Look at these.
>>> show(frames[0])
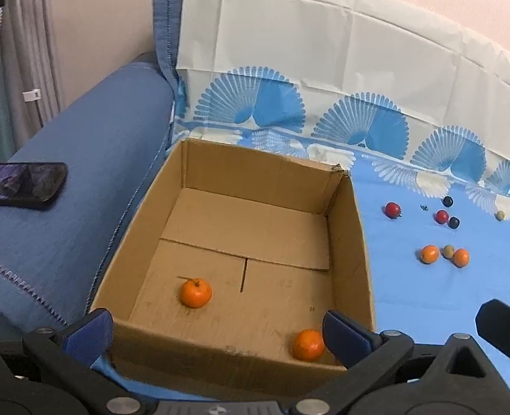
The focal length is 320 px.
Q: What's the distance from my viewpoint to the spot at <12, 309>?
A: The distance from the camera to the spot at <12, 309> is 9.1 in.
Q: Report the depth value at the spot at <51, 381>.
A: Measured from the camera, the spot at <51, 381> is 2.4 in away.
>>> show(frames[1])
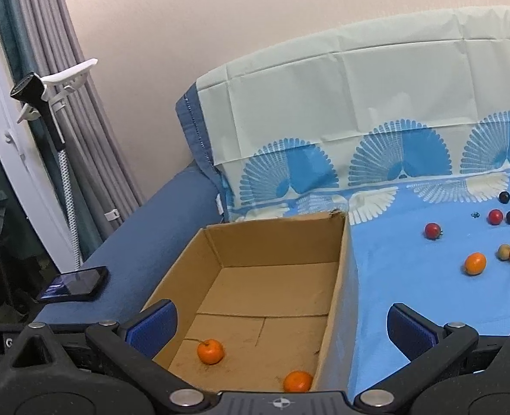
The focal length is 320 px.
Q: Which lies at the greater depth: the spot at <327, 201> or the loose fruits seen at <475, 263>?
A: For the spot at <327, 201> versus the loose fruits seen at <475, 263>, the deeper object is the spot at <327, 201>.
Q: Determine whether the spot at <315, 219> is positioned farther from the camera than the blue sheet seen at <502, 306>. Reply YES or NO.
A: YES
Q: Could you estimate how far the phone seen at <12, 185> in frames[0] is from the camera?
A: The z-distance from the camera to the phone seen at <12, 185> in frames[0] is 12.0 in.
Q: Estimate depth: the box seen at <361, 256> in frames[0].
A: The camera's distance to the box seen at <361, 256> in frames[0] comes out to 15.2 in.
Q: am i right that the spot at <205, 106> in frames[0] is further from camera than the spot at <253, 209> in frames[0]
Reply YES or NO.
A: YES
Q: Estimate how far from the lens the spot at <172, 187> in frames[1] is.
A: The spot at <172, 187> in frames[1] sits 33.7 in from the camera.
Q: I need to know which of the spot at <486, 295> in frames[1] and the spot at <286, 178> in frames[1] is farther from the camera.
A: Of the spot at <486, 295> in frames[1] and the spot at <286, 178> in frames[1], the one farther from the camera is the spot at <286, 178> in frames[1].
